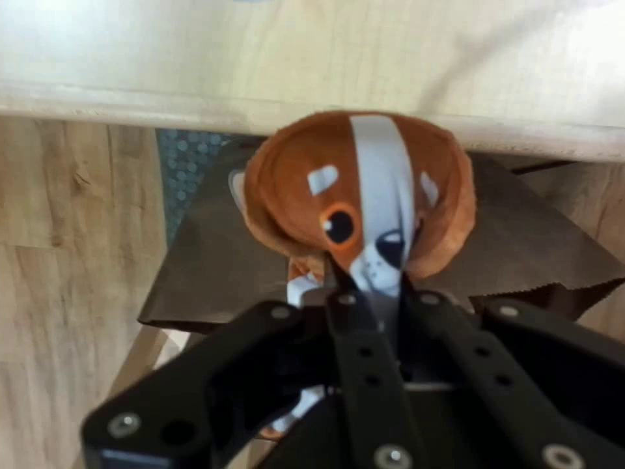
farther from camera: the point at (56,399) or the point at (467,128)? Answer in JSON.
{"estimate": "point at (56,399)"}
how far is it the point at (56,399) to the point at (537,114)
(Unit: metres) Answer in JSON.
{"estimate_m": 1.539}
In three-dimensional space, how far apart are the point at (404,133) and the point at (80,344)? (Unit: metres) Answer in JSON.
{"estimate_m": 1.395}
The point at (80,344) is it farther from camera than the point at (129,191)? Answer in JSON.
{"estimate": true}
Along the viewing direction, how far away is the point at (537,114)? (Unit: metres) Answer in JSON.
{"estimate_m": 0.308}
